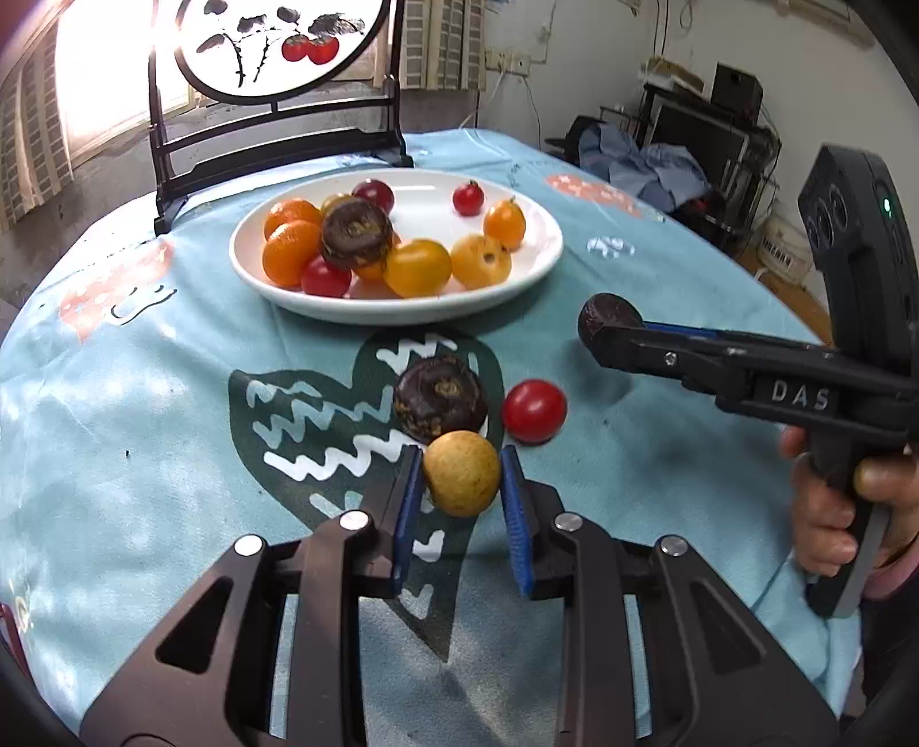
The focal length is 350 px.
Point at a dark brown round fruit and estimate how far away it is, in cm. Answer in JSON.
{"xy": [438, 397], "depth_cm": 15.1}
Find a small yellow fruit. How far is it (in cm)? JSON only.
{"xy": [460, 462], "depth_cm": 10.8}
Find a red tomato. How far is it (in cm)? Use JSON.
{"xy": [534, 411], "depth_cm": 14.7}
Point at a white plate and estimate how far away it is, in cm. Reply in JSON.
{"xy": [423, 214], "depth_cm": 31.3}
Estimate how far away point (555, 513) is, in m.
0.085
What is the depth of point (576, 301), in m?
0.242
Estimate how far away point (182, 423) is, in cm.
14.1
